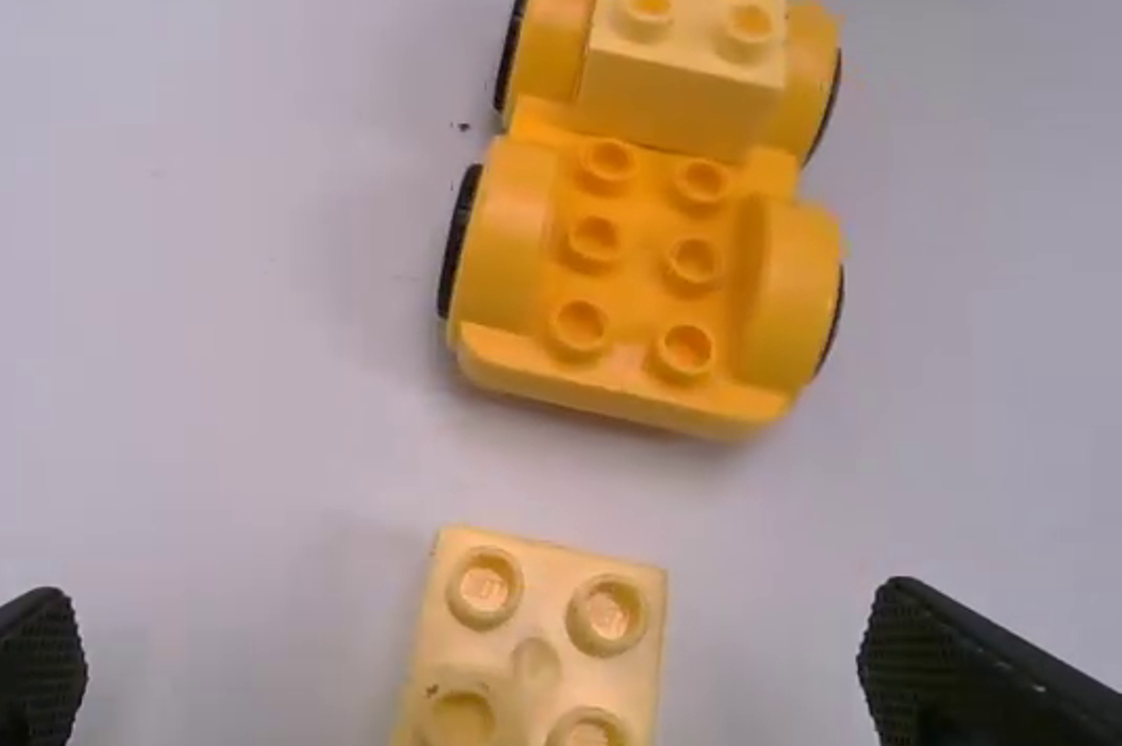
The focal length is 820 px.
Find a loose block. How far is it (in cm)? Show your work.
Pixel: (533, 663)
Edge pixels: (406, 675), (657, 697)
Size in pixels = sqrt((657 - 406)^2 + (697 - 675)^2) = 252 px
Actual size ≈ 3.2 cm
Depth = focal length * actual size / size in pixels = 820 * 3.2 / 252 = 10.4 cm
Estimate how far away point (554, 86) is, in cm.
14.3
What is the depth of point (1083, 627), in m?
0.13
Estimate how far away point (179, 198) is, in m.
0.15
